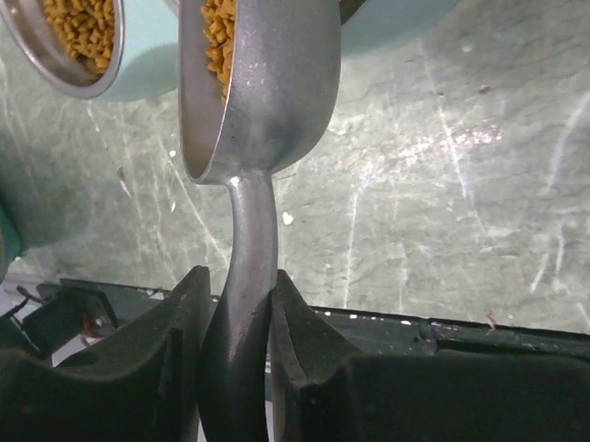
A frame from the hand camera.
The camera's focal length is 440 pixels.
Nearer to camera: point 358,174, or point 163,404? point 163,404
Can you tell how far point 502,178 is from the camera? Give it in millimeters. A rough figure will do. 214 mm
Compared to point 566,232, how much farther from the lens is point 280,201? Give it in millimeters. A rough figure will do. 86 mm
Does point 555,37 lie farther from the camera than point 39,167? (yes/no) no
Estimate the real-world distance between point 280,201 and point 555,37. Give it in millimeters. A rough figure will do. 173 mm
